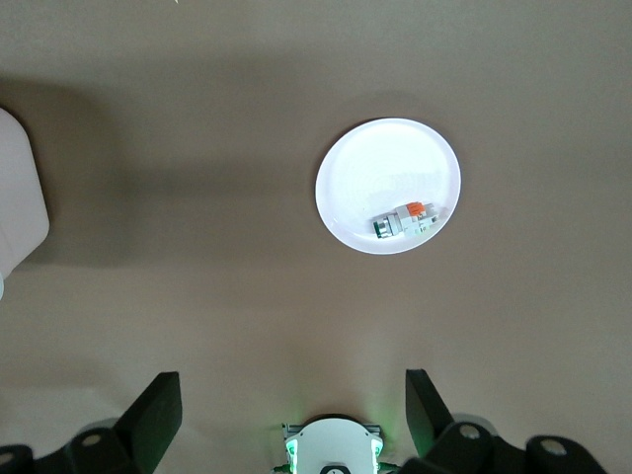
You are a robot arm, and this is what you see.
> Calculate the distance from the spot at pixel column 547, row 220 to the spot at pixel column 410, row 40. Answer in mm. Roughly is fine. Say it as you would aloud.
Three hundred ten millimetres.
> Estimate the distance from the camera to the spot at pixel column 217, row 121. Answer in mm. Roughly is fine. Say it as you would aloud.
Four hundred sixty-seven millimetres.
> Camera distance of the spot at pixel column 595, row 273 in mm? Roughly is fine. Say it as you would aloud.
Five hundred sixty-nine millimetres.
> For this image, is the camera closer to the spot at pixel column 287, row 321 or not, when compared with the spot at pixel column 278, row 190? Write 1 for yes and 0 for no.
0
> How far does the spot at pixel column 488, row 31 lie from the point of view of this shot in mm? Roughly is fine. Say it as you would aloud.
Four hundred nineteen millimetres.
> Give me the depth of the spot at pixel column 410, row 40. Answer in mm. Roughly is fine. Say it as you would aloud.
Four hundred twenty-five millimetres.
